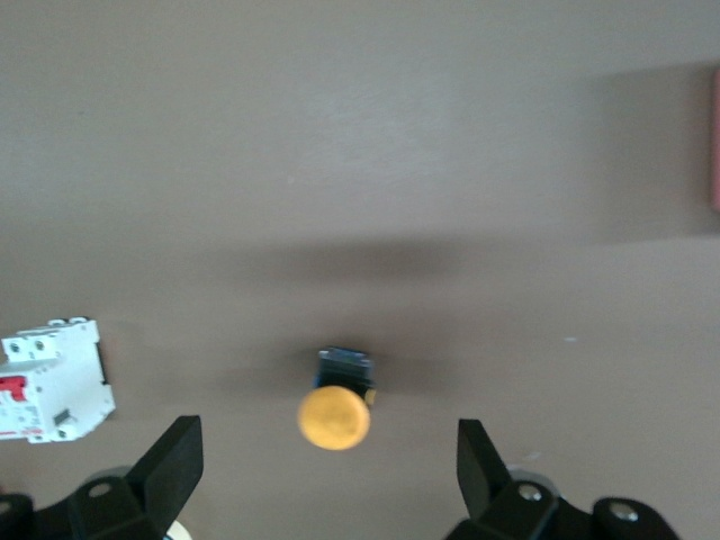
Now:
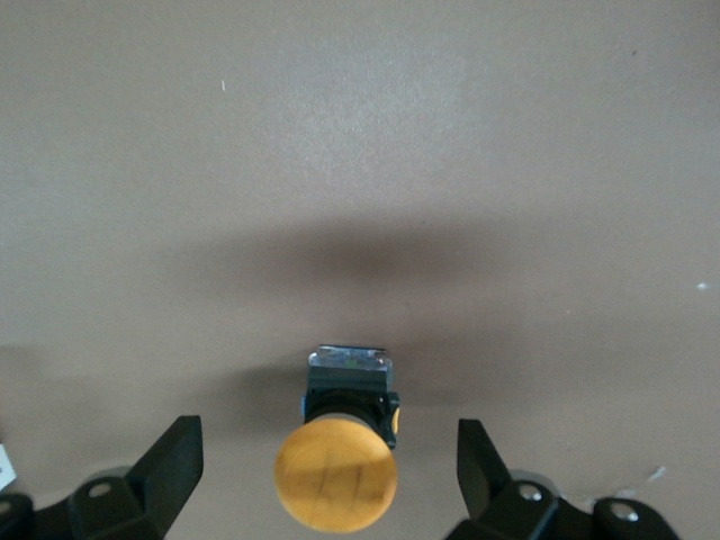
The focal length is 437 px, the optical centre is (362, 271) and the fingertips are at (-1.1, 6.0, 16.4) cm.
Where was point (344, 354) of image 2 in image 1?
[343, 354]
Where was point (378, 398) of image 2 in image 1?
[361, 382]
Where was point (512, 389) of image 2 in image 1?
[445, 378]
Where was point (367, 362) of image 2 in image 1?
[356, 360]
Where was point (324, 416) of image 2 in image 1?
[328, 386]
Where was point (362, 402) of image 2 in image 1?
[351, 382]
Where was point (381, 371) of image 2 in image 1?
[365, 367]
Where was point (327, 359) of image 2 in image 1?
[333, 355]
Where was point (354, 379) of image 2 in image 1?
[348, 369]
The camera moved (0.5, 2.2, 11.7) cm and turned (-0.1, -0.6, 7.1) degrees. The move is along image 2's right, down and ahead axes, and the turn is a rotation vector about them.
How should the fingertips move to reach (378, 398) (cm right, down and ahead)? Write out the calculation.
Same point in image 1: (361, 382)
Lens distortion: small
Without the rotation = (361, 382) rotated by (0.1, 0.6, -7.1) degrees = (379, 380)
Disparity in y = 380 − 398 = -18 px
Pixels from centre = 380 − 271 = 109 px
Depth = (focal length × move down − pixels from centre × move ahead) / disparity = (437 × 2.2 − 109 × 11.7) / (-18) = (961.4 − 1275.3) / (-18) = -313.9 / (-18) = 17.4 cm
Right of the camera = (x − centre x) × depth / focal length = (378 − 362) × 17.4 / 437 = 0.6 cm
Down from the camera = (y − centre y) × depth / focal length = (398 − 271) × 17.4 / 437 = 5.1 cm
Offset = (right, down, depth) − fingertips = (0.6, 5.1, 17.4) − (-1.1, 6.0, 16.4) = (1.7, -0.9, 1.0) cm
Between the fingers? maybe
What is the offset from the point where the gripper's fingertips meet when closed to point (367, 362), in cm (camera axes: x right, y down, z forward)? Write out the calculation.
Same point in image 1: (356, 360)
Lens distortion: small
Without the rotation = (356, 360) rotated by (0.1, 0.6, -7.1) degrees = (372, 359)
Disparity in x = 372 − 367 = 5 px, too small to triangulate
Depth by eye ≈ 19.4 cm
Right of the camera = (x − centre x) × depth / focal length = (367 − 362) × 19.4 / 437 = 0.2 cm
Down from the camera = (y − centre y) × depth / focal length = (362 − 271) × 19.4 / 437 = 4.0 cm
Offset = (right, down, depth) − fingertips = (0.2, 4.0, 19.4) − (-1.1, 6.0, 16.4) = (1.3, -2.0, 3.0) cm
Between the fingers? no
